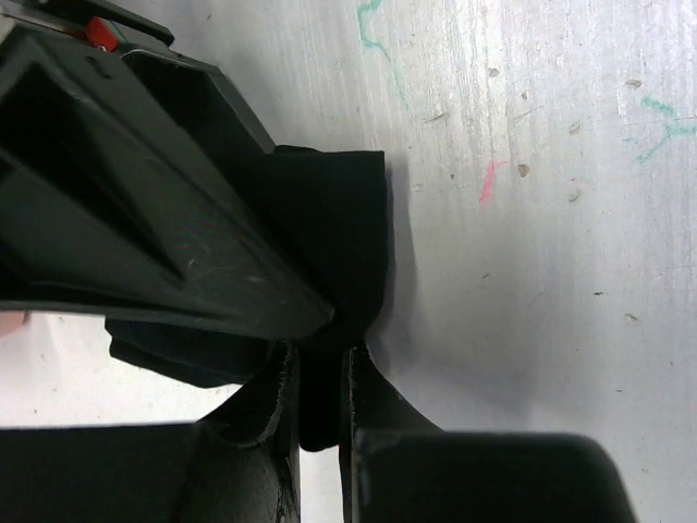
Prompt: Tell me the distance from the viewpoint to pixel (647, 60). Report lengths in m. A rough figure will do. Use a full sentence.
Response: Pixel (647, 60) has a depth from the camera of 0.10 m.

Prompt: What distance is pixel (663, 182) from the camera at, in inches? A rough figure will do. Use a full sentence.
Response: Relative to the camera, pixel (663, 182) sits at a depth of 4 in.

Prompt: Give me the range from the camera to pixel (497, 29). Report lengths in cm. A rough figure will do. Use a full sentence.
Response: Pixel (497, 29) is at a depth of 11 cm.

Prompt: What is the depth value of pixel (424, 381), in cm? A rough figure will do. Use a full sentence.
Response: Pixel (424, 381) has a depth from the camera of 15 cm.

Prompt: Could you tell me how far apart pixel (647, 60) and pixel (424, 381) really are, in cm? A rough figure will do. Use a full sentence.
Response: The direct distance between pixel (647, 60) and pixel (424, 381) works out to 11 cm.

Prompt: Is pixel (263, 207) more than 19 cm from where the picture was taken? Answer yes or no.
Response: no

